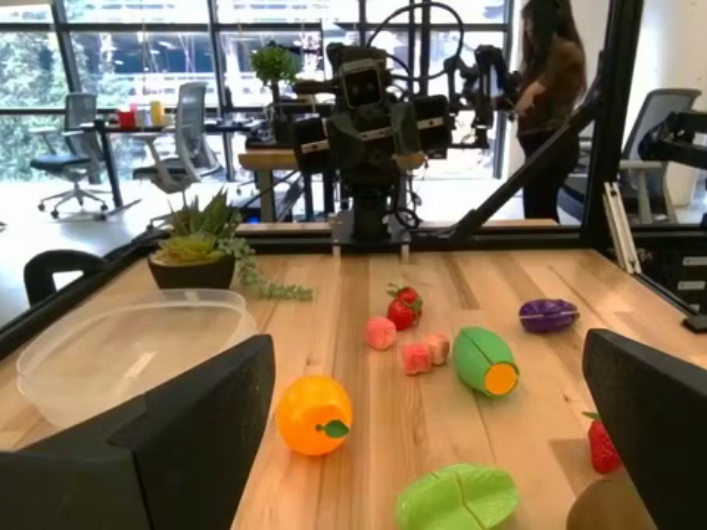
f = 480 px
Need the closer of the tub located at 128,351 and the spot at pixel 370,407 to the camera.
the spot at pixel 370,407

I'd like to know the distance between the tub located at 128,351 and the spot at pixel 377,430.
0.9 feet

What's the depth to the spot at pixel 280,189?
9.0 feet

